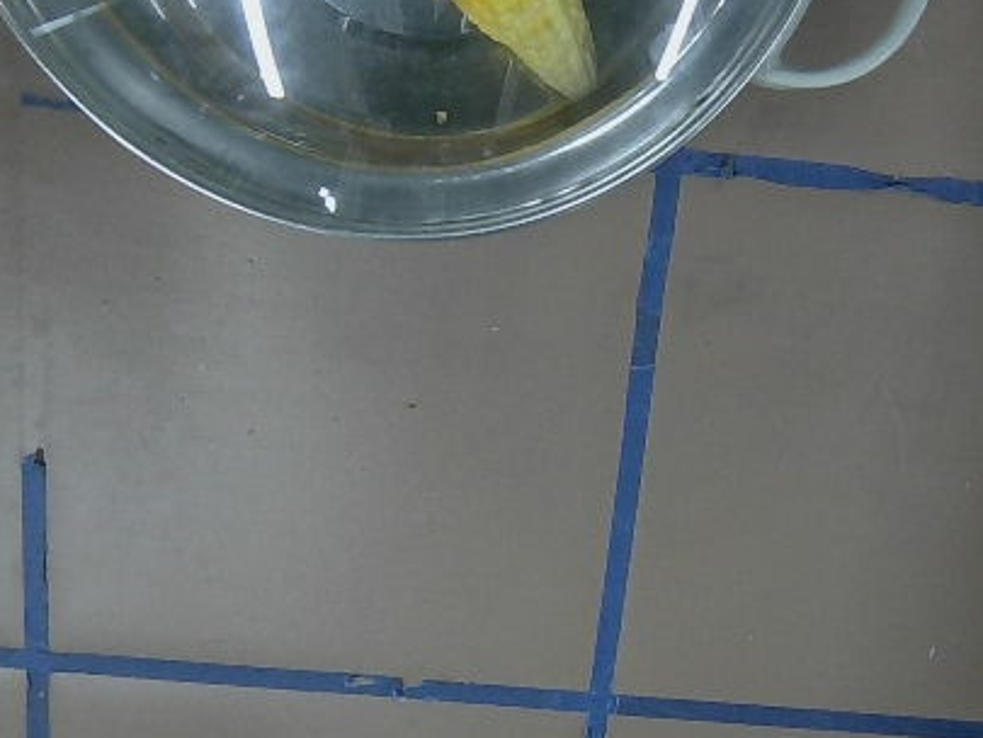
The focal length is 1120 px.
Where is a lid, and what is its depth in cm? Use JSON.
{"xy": [268, 30], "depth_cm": 39.1}
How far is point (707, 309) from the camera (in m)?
0.46
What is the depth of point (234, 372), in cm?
45.7
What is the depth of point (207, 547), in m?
0.47
